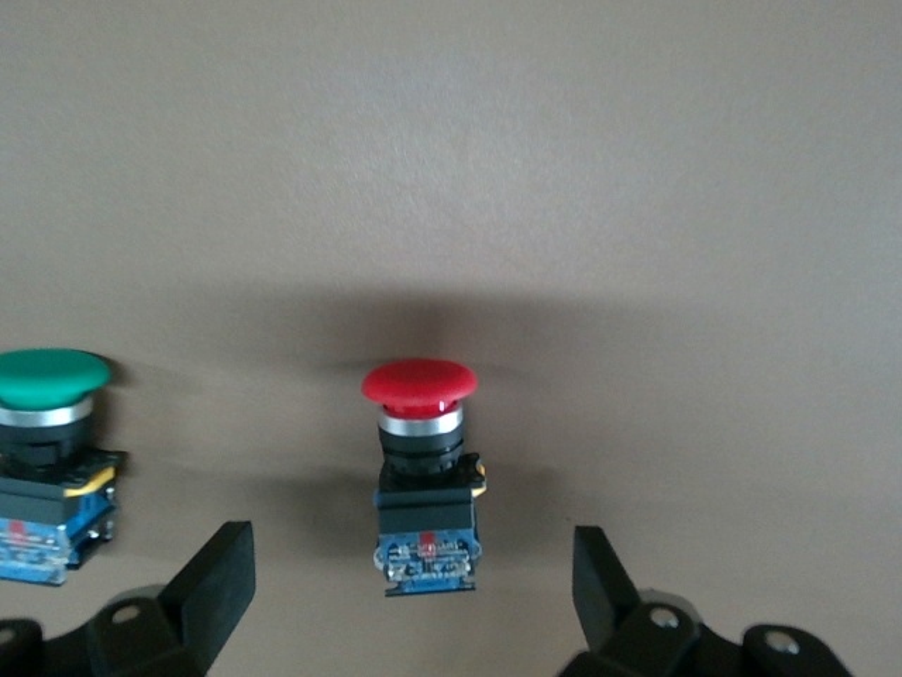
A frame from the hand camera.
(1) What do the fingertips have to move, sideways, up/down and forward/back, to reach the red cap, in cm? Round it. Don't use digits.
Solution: Left: zero centimetres; up: four centimetres; forward: two centimetres.
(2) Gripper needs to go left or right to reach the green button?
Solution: Left.
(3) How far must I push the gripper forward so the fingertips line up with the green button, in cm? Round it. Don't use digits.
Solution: Two centimetres.
